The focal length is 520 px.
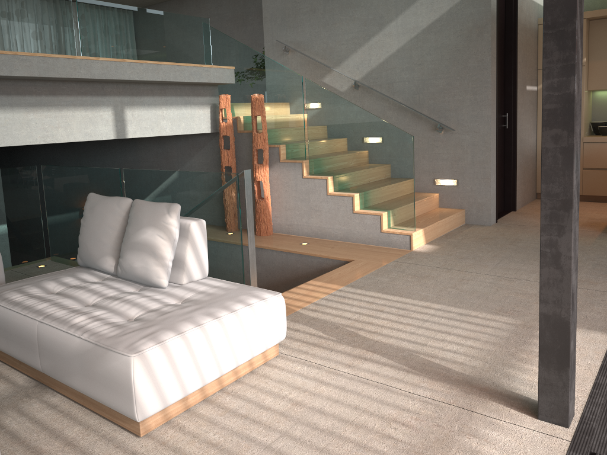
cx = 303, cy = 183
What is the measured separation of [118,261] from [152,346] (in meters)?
1.16

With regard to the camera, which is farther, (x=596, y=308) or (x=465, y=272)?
(x=465, y=272)

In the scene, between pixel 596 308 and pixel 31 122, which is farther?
pixel 31 122

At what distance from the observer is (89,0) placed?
4.97 m

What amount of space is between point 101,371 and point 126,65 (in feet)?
11.6

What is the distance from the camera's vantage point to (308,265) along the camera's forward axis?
5.22 meters

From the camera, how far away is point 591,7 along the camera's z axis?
746 cm

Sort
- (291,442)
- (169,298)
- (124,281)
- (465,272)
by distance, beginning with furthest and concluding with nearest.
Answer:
(465,272), (124,281), (169,298), (291,442)

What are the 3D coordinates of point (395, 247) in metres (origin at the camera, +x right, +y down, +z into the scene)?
(0.92, 0.64, 5.23)

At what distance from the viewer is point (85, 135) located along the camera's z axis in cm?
508

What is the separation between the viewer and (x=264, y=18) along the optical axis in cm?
767

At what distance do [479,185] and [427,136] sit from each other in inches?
33.8

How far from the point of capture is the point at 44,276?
131 inches

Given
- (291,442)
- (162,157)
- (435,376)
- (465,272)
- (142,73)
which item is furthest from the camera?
(162,157)

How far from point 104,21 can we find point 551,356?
476 centimetres

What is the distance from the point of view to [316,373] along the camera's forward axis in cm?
275

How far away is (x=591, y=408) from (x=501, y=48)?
5.14 meters

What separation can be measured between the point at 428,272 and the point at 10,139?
3.76 meters

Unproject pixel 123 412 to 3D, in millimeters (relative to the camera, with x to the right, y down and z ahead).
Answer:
(-765, 975, 2228)

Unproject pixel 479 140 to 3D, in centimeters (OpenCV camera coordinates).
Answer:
(201, -49, 600)

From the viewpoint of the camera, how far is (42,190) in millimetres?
9443

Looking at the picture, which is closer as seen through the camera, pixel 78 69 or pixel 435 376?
pixel 435 376

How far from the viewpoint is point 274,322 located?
2.85 metres
